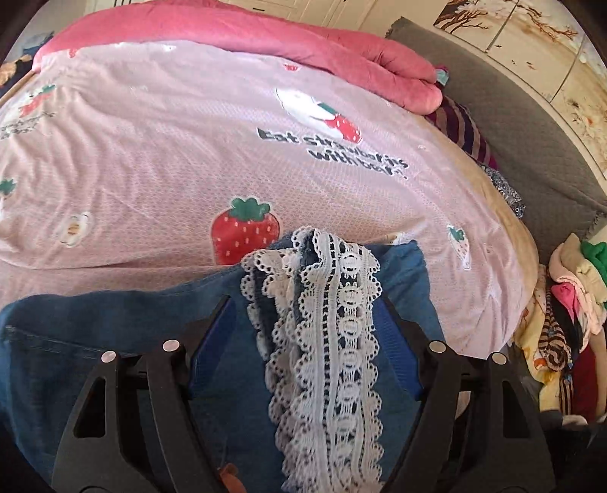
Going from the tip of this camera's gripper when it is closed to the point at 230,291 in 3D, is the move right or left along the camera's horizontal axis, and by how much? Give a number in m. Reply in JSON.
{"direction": "left", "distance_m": 0.043}

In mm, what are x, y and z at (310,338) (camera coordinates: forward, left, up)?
(114, -4, -50)

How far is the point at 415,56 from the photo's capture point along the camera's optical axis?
0.727 m

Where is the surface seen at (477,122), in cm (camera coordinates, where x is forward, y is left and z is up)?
(96.8, -104.0, 71.2)

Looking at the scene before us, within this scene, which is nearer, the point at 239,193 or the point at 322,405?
the point at 322,405

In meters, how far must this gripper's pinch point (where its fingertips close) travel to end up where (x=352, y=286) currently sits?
0.033

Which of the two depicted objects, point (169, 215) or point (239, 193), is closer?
point (169, 215)

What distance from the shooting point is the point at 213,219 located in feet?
0.585

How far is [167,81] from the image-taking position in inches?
10.08

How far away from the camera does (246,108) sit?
0.279 m

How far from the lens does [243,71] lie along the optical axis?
344 millimetres

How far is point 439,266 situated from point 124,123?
1.342 ft

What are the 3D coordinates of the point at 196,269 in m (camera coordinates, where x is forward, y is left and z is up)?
(0.147, 0.073, -0.019)

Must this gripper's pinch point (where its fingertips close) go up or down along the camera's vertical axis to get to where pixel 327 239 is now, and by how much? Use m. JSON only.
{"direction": "up", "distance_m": 0.036}

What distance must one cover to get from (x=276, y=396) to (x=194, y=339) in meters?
0.060

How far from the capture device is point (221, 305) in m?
0.094

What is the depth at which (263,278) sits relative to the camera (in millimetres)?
130

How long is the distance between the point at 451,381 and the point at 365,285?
95 mm

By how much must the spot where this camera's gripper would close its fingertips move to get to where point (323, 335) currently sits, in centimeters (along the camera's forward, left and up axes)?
(-1.3, -1.1, -1.5)

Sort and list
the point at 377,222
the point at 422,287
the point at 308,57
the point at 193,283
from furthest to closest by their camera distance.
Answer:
the point at 308,57
the point at 377,222
the point at 422,287
the point at 193,283

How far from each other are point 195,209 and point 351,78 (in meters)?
0.640

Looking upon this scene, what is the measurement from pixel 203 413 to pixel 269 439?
37 millimetres

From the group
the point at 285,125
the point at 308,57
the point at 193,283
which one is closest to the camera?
the point at 193,283

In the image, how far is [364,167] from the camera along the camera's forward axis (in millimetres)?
306

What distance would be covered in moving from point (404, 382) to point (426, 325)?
0.424ft

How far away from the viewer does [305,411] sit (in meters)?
0.094

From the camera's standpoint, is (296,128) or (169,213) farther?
(296,128)
